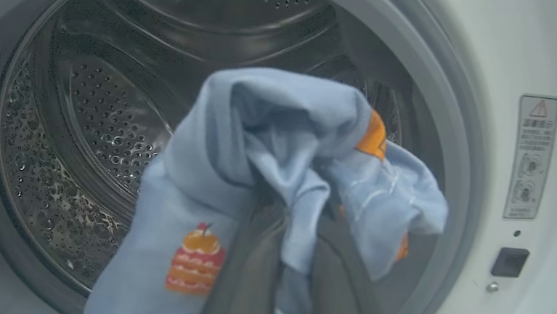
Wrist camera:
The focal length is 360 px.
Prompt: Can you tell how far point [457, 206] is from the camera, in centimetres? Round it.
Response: 21 centimetres

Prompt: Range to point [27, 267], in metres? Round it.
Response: 0.27 metres

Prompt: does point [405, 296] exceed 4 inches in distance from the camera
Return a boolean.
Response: true

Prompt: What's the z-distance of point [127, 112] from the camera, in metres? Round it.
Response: 0.54 metres

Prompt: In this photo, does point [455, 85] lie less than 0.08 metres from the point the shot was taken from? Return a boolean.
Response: false

